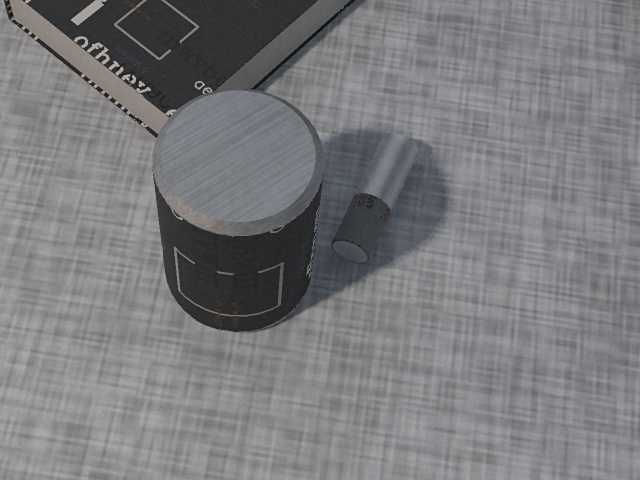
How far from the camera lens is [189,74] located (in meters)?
0.63

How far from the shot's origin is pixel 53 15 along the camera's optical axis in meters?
0.64

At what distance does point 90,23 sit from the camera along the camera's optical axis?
25.19 inches

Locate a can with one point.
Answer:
[238,207]

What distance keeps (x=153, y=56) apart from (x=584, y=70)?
0.24 m

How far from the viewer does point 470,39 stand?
691 mm

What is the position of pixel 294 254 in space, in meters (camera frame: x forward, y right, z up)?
(0.542, -0.011, -0.007)

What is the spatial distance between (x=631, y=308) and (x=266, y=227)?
0.22 metres

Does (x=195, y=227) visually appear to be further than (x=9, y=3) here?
No

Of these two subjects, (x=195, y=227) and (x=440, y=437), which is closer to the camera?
(x=195, y=227)

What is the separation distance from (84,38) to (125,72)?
31mm

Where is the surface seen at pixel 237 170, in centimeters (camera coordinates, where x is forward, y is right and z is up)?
(51.4, -3.5, 3.0)

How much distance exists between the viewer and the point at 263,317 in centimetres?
58.4

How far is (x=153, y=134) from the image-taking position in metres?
0.65

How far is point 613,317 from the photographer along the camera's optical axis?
2.016ft

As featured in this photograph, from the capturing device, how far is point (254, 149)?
51.9cm

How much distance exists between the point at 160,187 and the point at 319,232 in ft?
0.44

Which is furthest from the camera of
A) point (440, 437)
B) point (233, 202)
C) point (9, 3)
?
point (9, 3)
